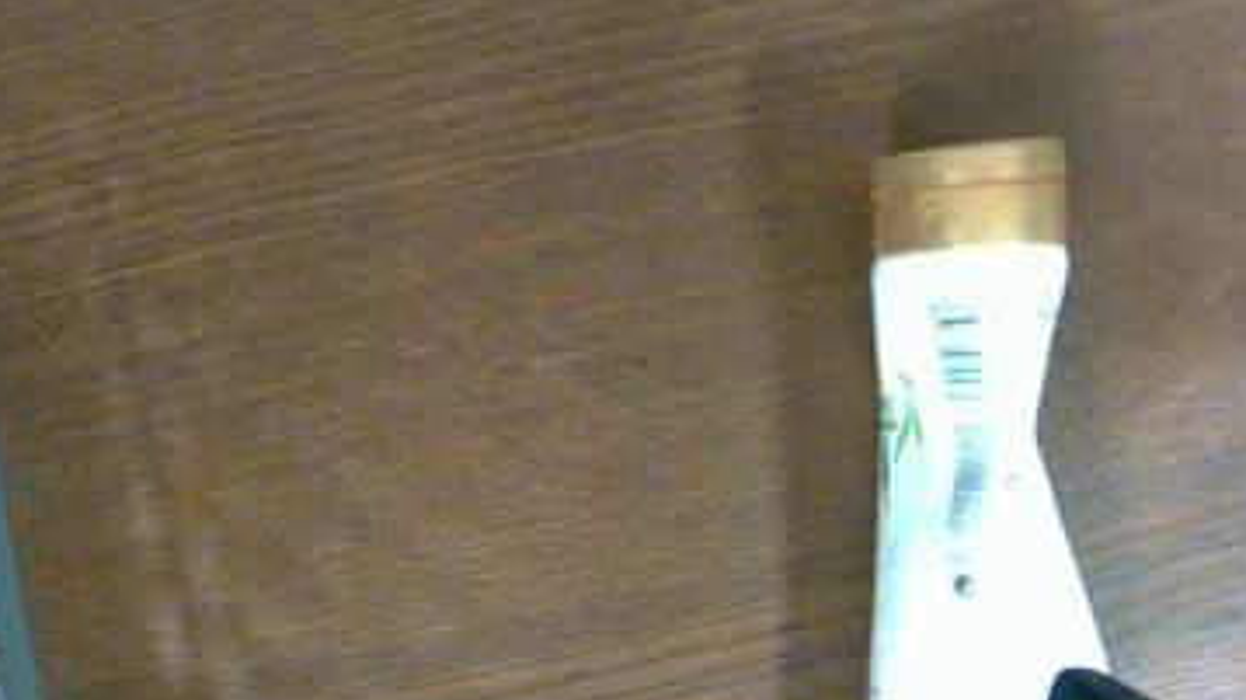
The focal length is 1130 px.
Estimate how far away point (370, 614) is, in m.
0.35
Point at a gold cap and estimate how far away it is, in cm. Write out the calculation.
Location: (962, 196)
Edge pixels: (875, 203), (1062, 189)
Size in the image = √((1062 − 875)² + (203 − 189)²) = 188 px
Actual size ≈ 4.7 cm
Distance = focal length × actual size ÷ size in the image = 1130 × 4.7 ÷ 188 = 28.2 cm
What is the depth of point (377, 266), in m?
0.35
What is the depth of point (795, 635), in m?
0.33
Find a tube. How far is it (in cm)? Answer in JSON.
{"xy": [986, 621], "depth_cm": 29.6}
